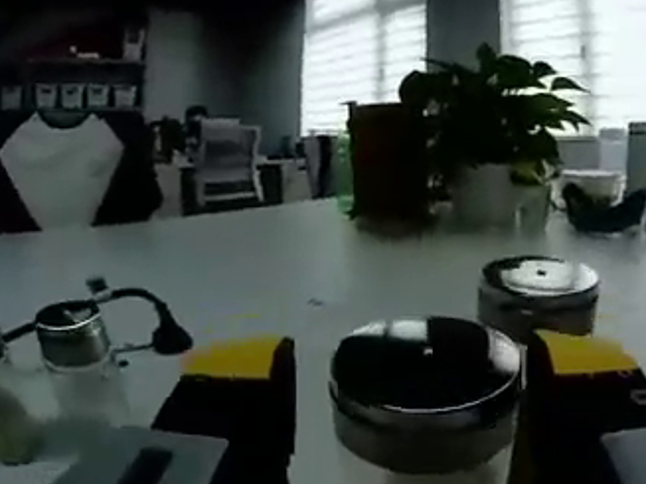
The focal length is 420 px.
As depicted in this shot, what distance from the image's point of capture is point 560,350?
0.085m

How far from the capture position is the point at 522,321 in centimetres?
15.0

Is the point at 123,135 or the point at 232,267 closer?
the point at 232,267

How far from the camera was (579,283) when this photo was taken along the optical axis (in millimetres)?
146

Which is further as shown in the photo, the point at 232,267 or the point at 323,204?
the point at 323,204

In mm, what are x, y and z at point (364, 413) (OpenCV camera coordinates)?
(8, 42, 95)

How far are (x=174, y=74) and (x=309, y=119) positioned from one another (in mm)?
1880

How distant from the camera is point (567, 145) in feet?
5.707

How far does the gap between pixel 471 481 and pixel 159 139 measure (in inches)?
121.33

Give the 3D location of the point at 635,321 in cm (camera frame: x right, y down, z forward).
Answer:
(29.6, 9.6, 32.2)

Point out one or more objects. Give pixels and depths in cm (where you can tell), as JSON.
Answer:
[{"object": "glass seasoning bottle", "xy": [425, 447]}, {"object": "potted plant", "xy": [490, 111], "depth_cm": 72.1}]

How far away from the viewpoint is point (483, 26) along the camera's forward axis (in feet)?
7.641

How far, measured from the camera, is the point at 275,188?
3.110 metres

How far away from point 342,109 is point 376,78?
1.675 feet

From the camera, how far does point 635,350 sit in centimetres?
27.6

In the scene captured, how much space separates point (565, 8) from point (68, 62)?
4.847 m

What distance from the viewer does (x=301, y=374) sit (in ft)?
1.058

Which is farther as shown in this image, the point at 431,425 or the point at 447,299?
the point at 447,299
